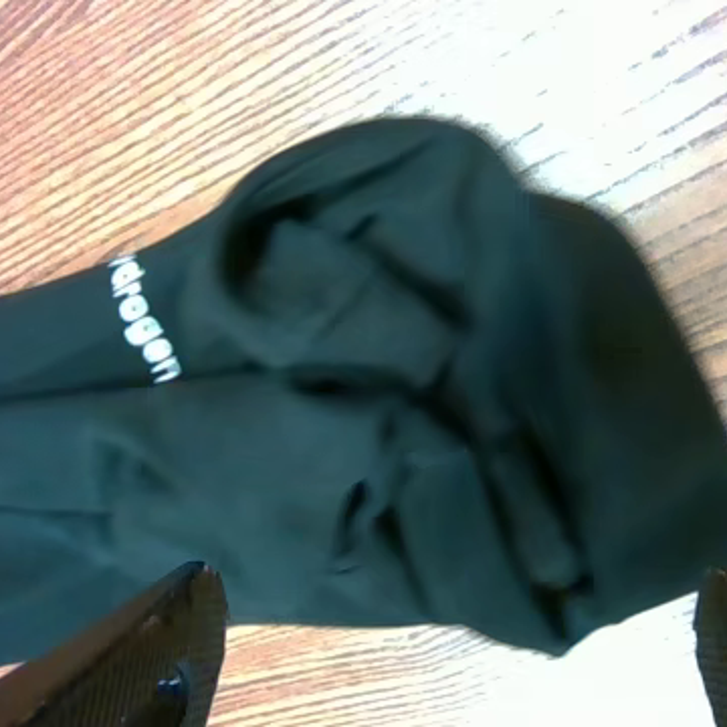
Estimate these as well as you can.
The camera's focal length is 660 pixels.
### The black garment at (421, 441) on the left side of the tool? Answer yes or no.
yes

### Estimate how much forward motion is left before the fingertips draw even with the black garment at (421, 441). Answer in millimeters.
Estimated 130 mm.

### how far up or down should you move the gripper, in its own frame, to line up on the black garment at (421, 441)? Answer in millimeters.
It's 53 mm down.

